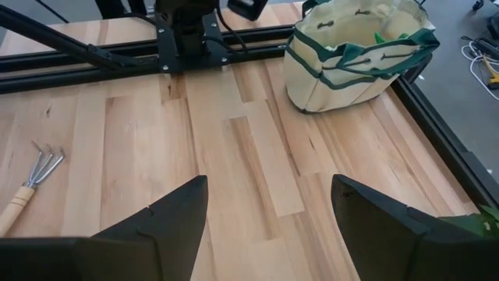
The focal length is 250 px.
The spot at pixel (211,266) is zero centimetres above the tabletop.
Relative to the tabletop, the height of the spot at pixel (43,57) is two centimetres.
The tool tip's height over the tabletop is twenty-five centimetres.
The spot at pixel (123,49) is two centimetres above the tabletop.
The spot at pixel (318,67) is twelve centimetres above the tabletop.
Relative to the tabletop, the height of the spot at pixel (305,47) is twelve centimetres.
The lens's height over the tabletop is thirty-five centimetres.
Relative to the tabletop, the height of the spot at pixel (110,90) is zero centimetres.
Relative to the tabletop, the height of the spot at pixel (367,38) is eight centimetres.
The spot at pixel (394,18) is twelve centimetres above the tabletop.
